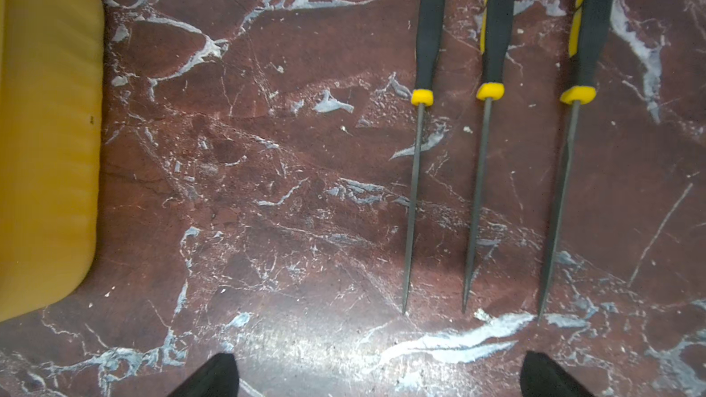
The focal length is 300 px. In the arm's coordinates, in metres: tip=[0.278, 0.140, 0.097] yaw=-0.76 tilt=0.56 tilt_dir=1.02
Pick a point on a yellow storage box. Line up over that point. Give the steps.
Yellow storage box: at (38, 101)
Going straight down, the gripper lands at: (398, 300)
Error right in the image ≈ -0.199 m
Error up in the image ≈ 0.105 m
Image right, in the arm's axes = (cos(yaw), sin(yaw)) = (cos(-0.76), sin(-0.76)) = (0.725, -0.689)
Image up, in the arm's axes = (-sin(yaw), cos(yaw)) = (0.689, 0.725)
Move = error right × image right + error up × image up = -0.199 × (0.725, -0.689) + 0.105 × (0.689, 0.725) = (-0.072, 0.213) m
Target = tip + move = (0.278, 0.140) + (-0.072, 0.213) = (0.206, 0.353) m
Length of the move = √((-0.072)² + 0.213²) = 0.225 m
Lined up to begin with (within 0.02 m)? 0.225 ≥ 0.02, so no
